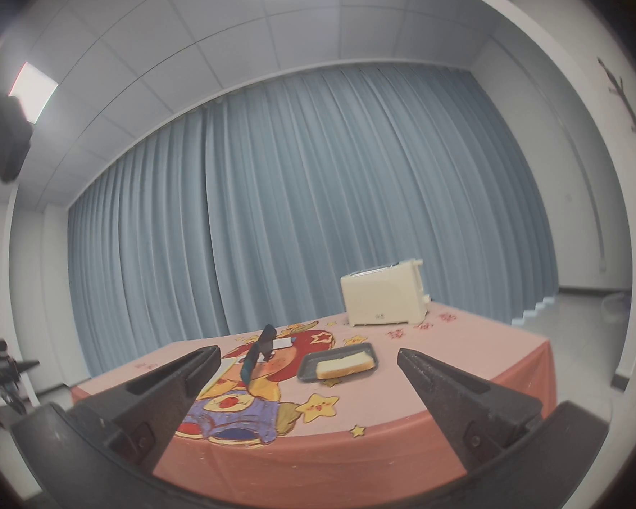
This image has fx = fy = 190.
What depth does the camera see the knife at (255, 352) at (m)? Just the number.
0.38
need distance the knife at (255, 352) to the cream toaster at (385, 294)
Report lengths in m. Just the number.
0.35
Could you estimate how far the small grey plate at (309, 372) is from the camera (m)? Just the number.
0.34
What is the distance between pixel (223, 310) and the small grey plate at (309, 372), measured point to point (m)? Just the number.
1.18
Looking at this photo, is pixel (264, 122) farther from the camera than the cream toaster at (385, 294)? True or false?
True
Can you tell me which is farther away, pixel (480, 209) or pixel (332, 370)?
pixel (480, 209)
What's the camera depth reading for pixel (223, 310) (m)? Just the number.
1.27
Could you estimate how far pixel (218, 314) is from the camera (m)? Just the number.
1.24
